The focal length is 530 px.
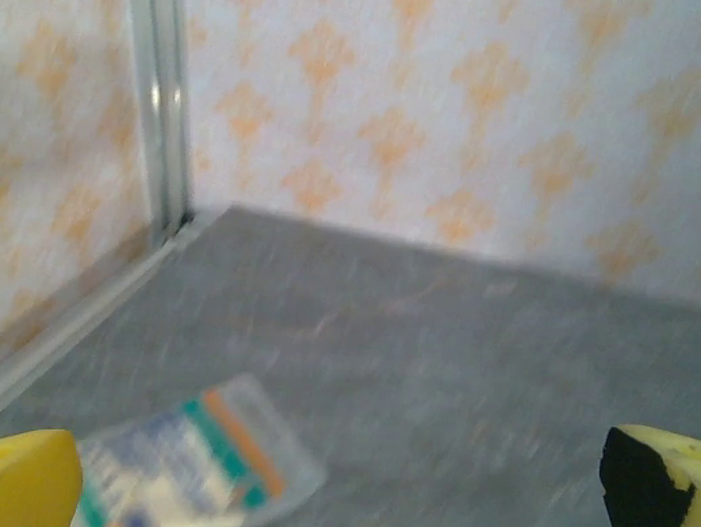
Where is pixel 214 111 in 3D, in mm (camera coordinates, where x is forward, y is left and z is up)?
(511, 133, 148)

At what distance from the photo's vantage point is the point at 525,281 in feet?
1.57

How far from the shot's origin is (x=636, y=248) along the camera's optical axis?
46.8 cm

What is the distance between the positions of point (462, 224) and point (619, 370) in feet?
0.60

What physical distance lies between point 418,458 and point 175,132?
0.38m

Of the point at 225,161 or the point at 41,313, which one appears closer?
the point at 41,313

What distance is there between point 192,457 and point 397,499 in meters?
0.11

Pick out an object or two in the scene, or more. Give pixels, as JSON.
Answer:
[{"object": "clear plastic packet", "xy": [180, 474]}]

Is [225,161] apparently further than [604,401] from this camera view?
Yes

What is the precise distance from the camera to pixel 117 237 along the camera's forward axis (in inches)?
19.48

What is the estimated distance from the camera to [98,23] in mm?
407

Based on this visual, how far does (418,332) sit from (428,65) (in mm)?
220

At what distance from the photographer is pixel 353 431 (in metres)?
0.31

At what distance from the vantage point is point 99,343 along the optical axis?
1.165ft

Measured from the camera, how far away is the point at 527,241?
0.49m

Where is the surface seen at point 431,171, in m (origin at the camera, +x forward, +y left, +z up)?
(0.483, -0.072, 0.083)

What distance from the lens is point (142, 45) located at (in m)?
0.45

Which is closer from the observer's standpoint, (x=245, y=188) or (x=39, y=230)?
(x=39, y=230)
